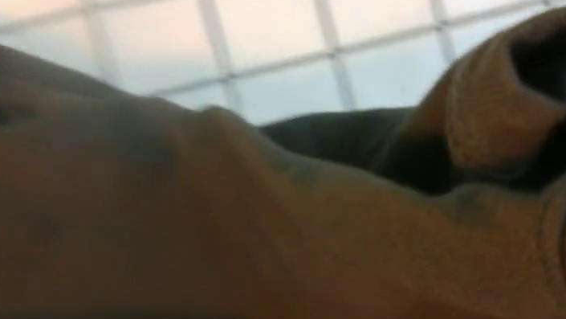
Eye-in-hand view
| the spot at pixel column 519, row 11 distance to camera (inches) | 11.5 |
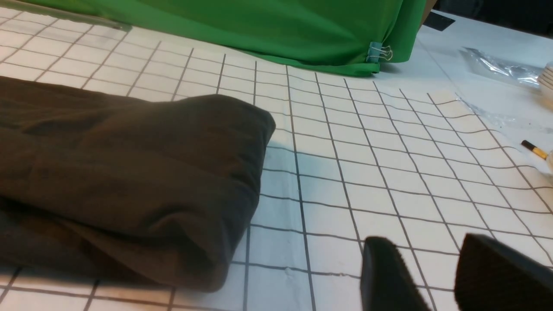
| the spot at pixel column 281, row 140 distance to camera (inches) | 17.4 |
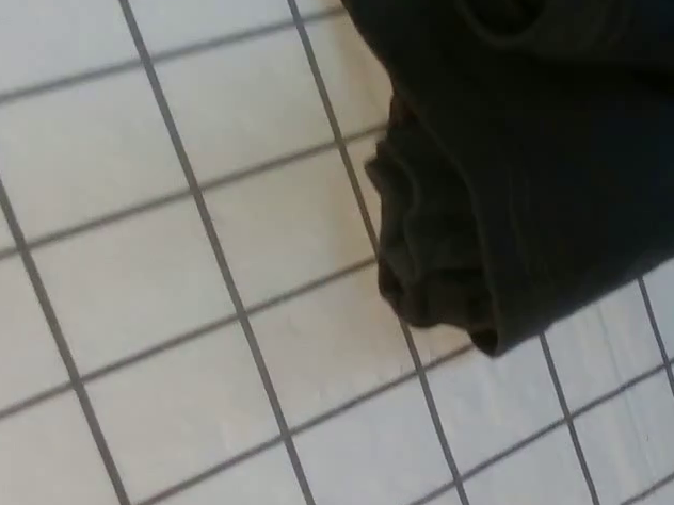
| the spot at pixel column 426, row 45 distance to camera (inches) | 11.4 |
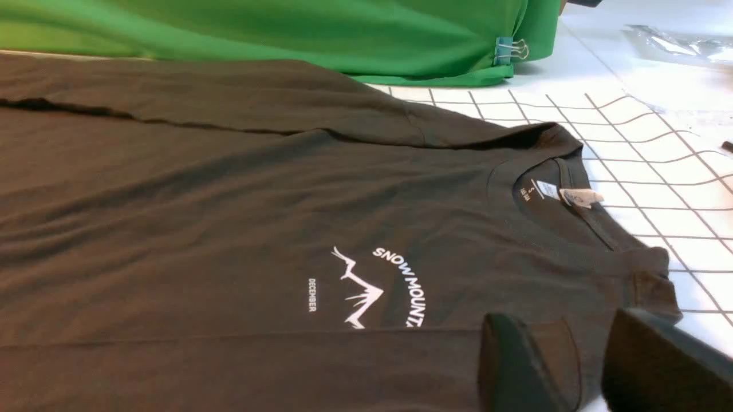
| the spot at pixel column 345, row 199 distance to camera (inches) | 16.2 |
